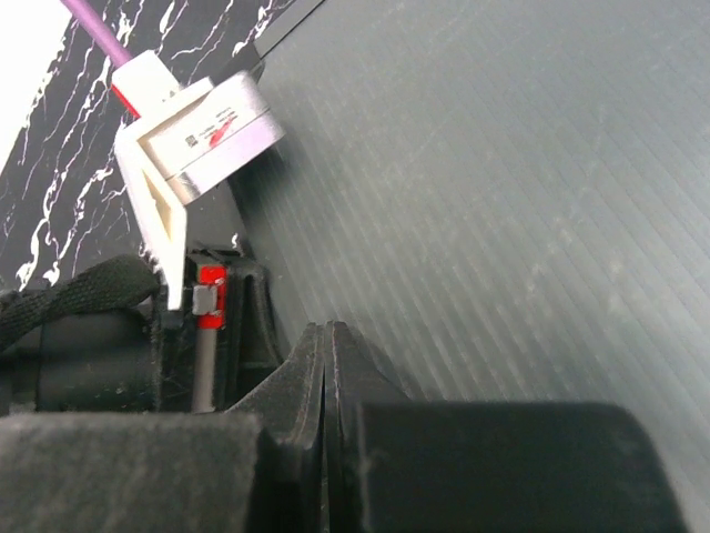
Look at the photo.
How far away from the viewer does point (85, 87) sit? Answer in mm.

416 millimetres

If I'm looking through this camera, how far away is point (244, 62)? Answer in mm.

326 millimetres

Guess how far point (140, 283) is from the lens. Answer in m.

0.149 metres

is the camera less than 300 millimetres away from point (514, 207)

yep

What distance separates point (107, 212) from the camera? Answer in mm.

375 millimetres

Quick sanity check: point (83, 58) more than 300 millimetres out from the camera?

yep

